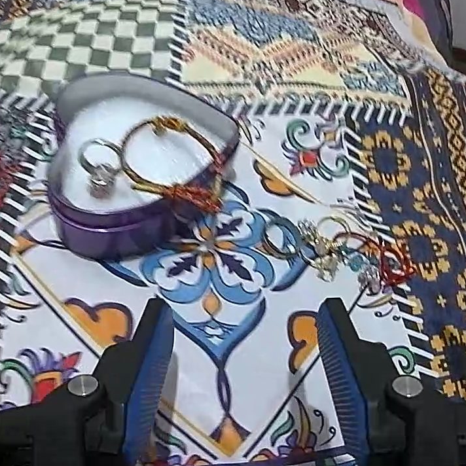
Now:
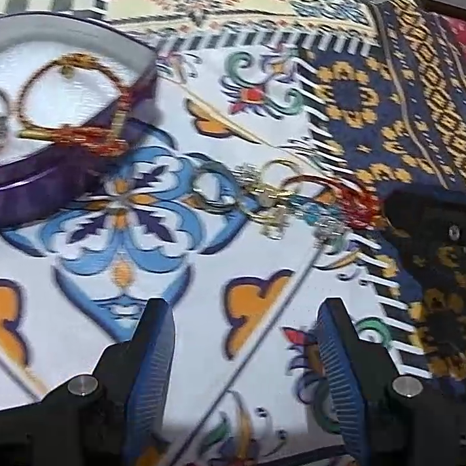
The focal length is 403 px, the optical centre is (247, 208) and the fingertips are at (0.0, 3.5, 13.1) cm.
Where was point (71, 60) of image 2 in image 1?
[165, 122]
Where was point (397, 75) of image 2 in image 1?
[428, 143]
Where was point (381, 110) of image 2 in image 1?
[413, 174]
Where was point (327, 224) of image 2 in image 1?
[368, 271]
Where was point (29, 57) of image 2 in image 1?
[121, 112]
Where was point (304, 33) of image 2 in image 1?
[352, 105]
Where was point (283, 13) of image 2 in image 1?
[334, 85]
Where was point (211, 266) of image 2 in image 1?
[279, 301]
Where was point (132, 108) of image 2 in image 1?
[222, 171]
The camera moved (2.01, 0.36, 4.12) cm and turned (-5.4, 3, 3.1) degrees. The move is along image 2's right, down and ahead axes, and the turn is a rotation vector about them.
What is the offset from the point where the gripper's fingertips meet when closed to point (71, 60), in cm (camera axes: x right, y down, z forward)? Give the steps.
In image 1: (165, 122)
Lens distortion: too large to triangulate
Depth by eye ~ 15.5 cm
Right of the camera ~ -7.6 cm
Down from the camera ~ -6.5 cm
From the fingertips = (right, down, depth) - fingertips = (-7.6, -6.5, 15.5) - (0.0, 3.5, 13.1) = (-7.6, -10.0, 2.4) cm
Is that point where the fingertips would close? no
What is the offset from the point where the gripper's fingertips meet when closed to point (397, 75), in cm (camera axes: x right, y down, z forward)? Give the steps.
In image 1: (428, 143)
Lens distortion: too large to triangulate
Depth by eye ~ 24.0 cm
Right of the camera ~ 9.8 cm
Down from the camera ~ -8.7 cm
From the fingertips = (right, down, depth) - fingertips = (9.8, -8.7, 24.0) - (0.0, 3.5, 13.1) = (9.8, -12.2, 10.9) cm
Is that point where the fingertips would close? no
